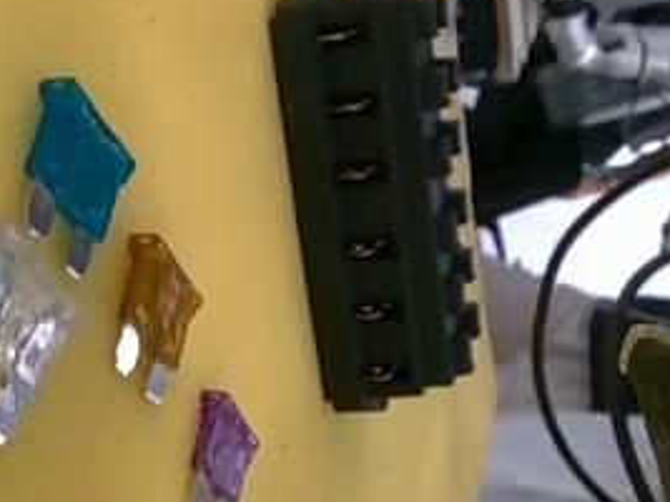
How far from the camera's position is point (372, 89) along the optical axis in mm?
220

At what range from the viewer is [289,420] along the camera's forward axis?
8.28 inches

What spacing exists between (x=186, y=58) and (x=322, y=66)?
0.184ft

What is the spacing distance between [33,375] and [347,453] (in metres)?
0.16

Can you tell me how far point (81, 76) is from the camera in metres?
0.13

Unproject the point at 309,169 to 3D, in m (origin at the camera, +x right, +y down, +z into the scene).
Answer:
(-0.006, -0.018, 0.222)

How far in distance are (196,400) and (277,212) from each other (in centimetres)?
6.2

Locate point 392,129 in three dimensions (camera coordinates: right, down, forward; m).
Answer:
(0.012, -0.027, 0.222)

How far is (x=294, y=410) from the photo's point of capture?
21.5cm

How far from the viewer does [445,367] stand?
24.1 centimetres

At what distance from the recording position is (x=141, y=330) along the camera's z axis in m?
0.14

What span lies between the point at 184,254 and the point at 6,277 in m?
0.06

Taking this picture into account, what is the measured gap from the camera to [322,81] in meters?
0.22

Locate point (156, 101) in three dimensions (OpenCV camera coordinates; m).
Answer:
(-0.028, -0.023, 0.152)

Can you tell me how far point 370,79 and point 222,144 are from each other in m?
0.05

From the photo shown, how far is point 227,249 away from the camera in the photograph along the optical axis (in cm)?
18.0

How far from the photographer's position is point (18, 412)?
0.11 meters
